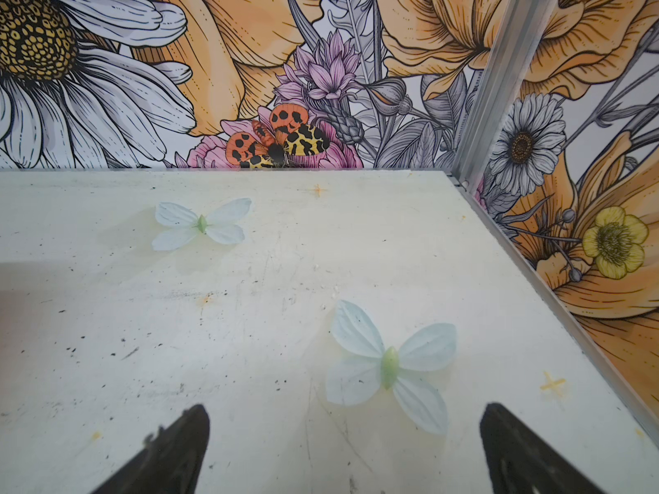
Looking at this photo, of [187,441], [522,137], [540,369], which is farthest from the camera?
[522,137]

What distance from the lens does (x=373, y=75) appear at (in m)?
0.384

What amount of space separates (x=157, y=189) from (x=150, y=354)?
21.3 cm

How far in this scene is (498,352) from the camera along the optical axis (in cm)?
21.6

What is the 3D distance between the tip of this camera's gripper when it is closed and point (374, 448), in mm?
103

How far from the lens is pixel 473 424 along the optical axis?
0.179m

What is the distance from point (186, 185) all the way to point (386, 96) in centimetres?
29.5

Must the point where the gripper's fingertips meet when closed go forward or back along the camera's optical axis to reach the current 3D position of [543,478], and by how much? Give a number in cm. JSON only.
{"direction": "back", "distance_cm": 3.3}

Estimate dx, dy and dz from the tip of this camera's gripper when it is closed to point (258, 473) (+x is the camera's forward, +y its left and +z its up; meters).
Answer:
(0.067, 0.046, -0.070)

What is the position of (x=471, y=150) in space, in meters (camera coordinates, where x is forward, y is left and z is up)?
(0.444, -0.233, 0.147)

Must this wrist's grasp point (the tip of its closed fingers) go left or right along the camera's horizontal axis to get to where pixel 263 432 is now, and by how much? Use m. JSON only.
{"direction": "left", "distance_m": 0.046}

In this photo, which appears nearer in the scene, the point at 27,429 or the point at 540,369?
the point at 27,429

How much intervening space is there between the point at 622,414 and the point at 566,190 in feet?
0.742

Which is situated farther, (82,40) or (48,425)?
(82,40)

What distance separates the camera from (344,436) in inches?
6.81

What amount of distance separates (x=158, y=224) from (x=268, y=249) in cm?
12.4

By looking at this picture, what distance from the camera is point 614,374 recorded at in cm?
20.4

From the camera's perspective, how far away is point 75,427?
0.173 meters

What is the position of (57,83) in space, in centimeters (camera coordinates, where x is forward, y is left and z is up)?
(35.6, 32.0, 18.1)

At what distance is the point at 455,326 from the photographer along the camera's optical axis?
232 mm

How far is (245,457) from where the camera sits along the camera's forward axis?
6.48 inches

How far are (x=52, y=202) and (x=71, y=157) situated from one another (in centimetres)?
11.8

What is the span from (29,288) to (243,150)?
0.896ft

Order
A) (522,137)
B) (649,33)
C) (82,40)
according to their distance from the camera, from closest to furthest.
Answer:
(649,33), (82,40), (522,137)

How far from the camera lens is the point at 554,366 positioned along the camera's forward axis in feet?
0.685

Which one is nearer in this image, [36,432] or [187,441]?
[187,441]

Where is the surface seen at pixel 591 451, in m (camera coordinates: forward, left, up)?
(0.169, -0.175, -0.128)
